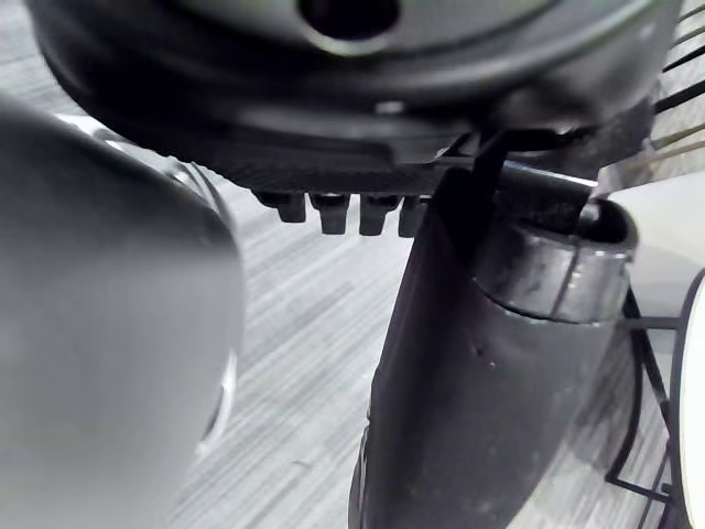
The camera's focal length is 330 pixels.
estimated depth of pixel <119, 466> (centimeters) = 13.8
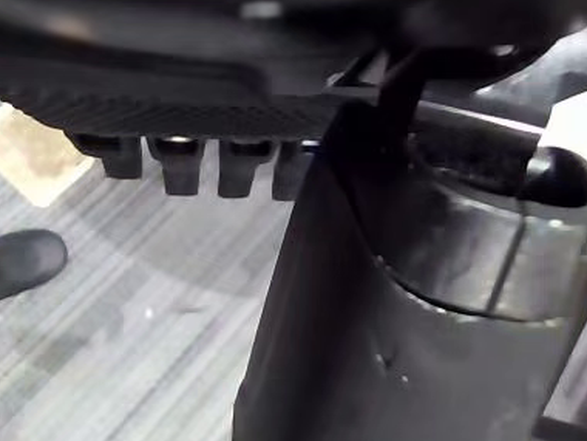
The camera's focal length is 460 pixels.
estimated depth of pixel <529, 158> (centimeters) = 6.5
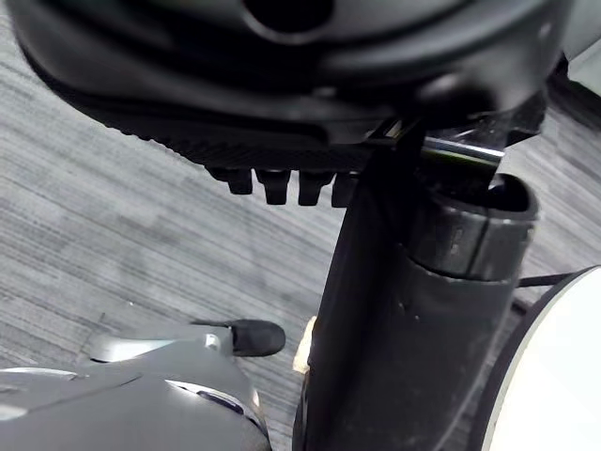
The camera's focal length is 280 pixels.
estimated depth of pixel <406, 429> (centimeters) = 6.8
